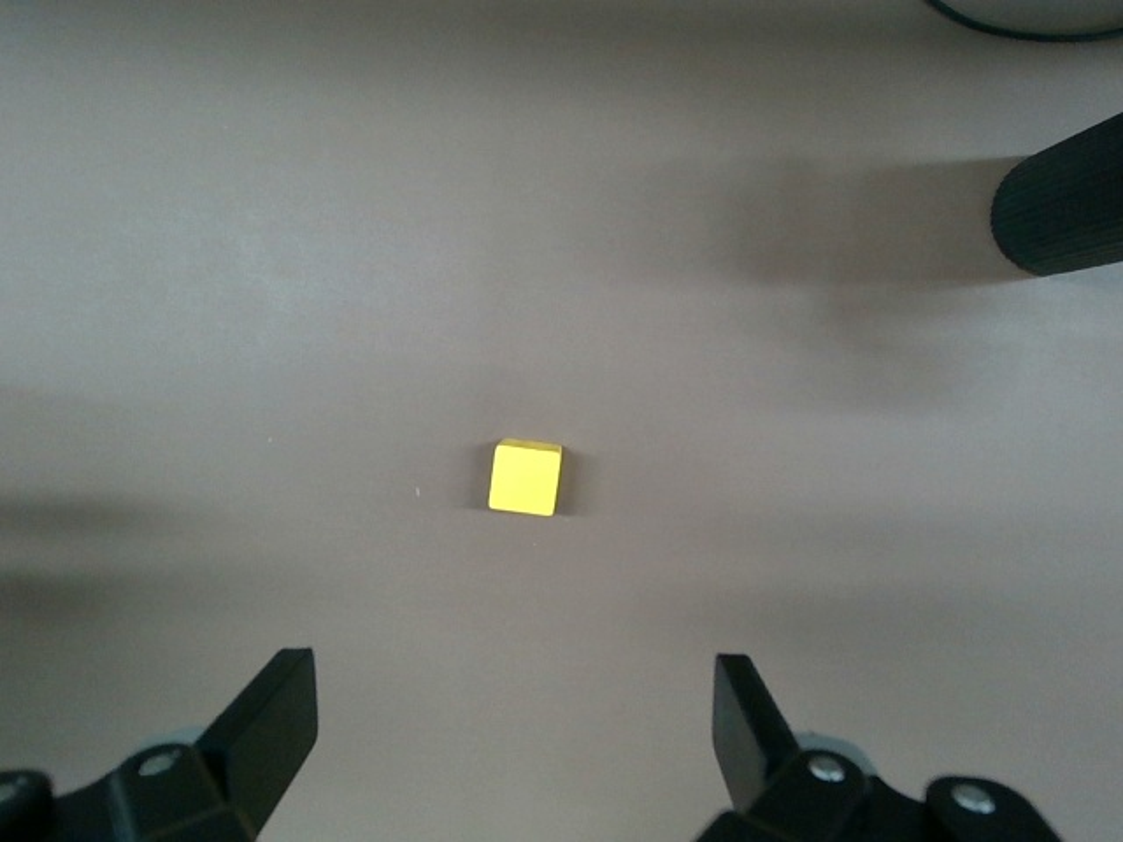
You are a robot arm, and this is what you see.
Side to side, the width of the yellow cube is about 4.9 centimeters.
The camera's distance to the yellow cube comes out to 51.6 centimeters.
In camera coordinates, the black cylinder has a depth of 45.2 centimeters.
